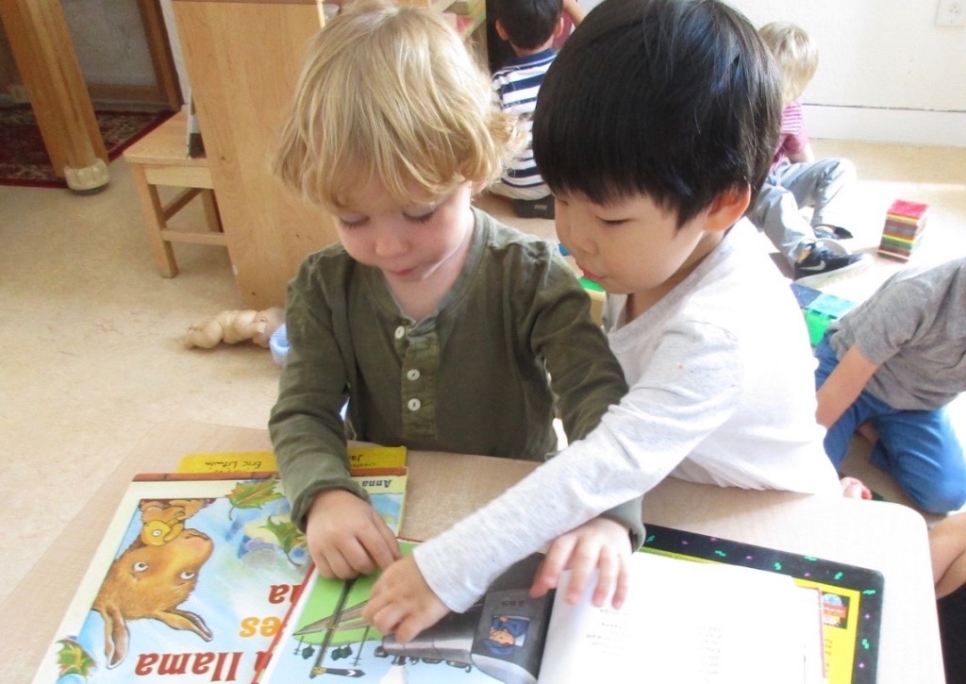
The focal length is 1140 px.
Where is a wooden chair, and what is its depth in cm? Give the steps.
Position in the image: (175, 173)
Endpoints: (160, 125), (175, 274)
Size in the image = √((175 − 160)² + (274 − 125)²) = 150 px
True size ≈ 26.6 cm
Distance = focal length × true size ÷ size in the image = 1140 × 26.6 ÷ 150 = 202.2 cm
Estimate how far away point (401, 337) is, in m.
1.204
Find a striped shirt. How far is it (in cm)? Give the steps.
Position in the image: (522, 105)
Endpoints: (522, 197), (524, 56)
Size in the image = √((524 − 522)² + (197 − 56)²) = 141 px
True size ≈ 27.3 cm
Distance = focal length × true size ÷ size in the image = 1140 × 27.3 ÷ 141 = 220.7 cm
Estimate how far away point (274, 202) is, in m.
1.913
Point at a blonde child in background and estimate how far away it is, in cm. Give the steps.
Position in the image: (803, 175)
Endpoints: (783, 22), (818, 286)
Size in the image = √((818 − 783)² + (286 − 22)²) = 266 px
True size ≈ 49.7 cm
Distance = focal length × true size ÷ size in the image = 1140 × 49.7 ÷ 266 = 213.0 cm
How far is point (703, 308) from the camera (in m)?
1.091
